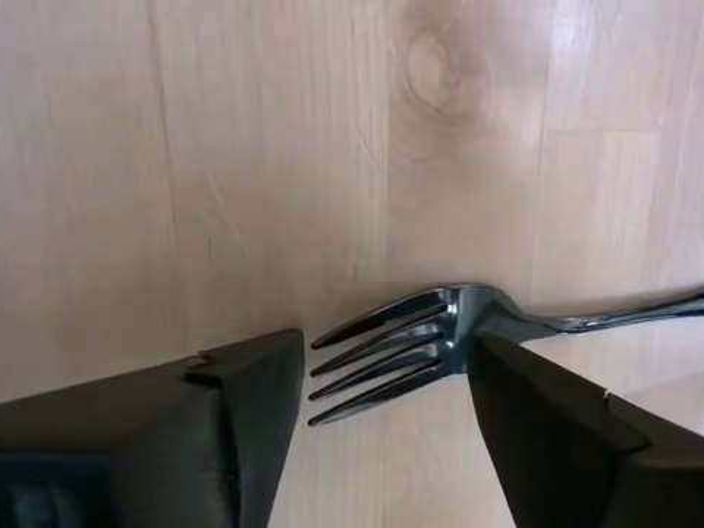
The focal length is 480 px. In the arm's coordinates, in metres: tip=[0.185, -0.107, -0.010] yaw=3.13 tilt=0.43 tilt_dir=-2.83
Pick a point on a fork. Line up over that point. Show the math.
Fork: pixel (440, 338)
Going straight down, the gripper lands at: (350, 337)
Error right in the picture ≈ 0.027 m
Error up in the picture ≈ -0.004 m
Picture right, in the arm's axes = (cos(yaw), sin(yaw)) = (cos(3.13), sin(3.13)) = (-1.000, 0.012)
Picture up, in the arm's axes = (-sin(yaw), cos(yaw)) = (-0.012, -1.000)
Move = error right · picture right + error up · picture up = 0.027 · (-1.000, 0.012) + (-0.004) · (-0.012, -1.000) = (-0.027, 0.004) m
Goal = tip + move = (0.185, -0.107) + (-0.027, 0.004) = (0.158, -0.103) m
Length of the move = √((-0.027)² + 0.004²) = 0.027 m
Lined up before moving (within 0.02 m)? 0.027 ≥ 0.02, so no
